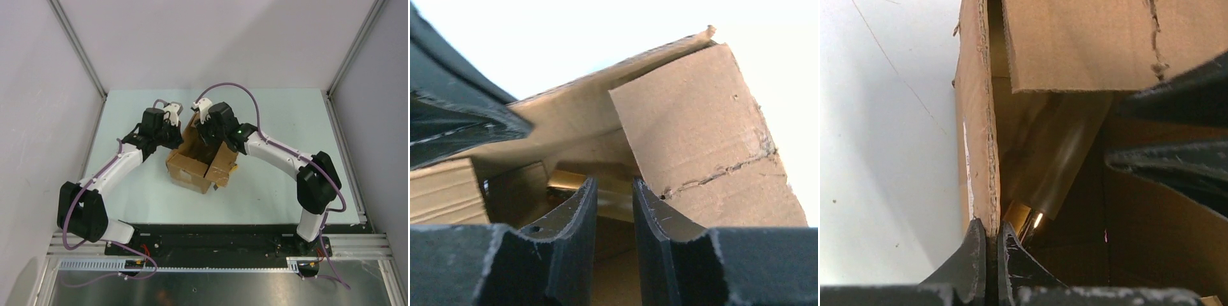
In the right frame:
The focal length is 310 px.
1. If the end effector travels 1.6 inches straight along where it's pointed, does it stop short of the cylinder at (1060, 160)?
yes
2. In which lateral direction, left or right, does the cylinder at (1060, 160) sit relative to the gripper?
right
